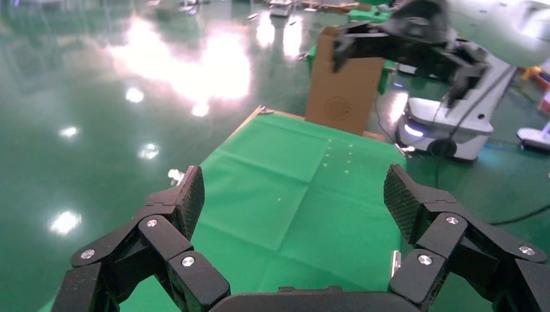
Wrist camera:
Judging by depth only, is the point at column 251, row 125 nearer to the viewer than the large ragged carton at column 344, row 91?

Yes.

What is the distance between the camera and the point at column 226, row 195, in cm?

75.0cm.

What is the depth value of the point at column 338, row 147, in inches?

39.8in.

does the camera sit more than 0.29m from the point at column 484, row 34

Yes.

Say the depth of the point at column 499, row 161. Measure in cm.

229.9cm.

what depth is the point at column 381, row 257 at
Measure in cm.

66.2cm.

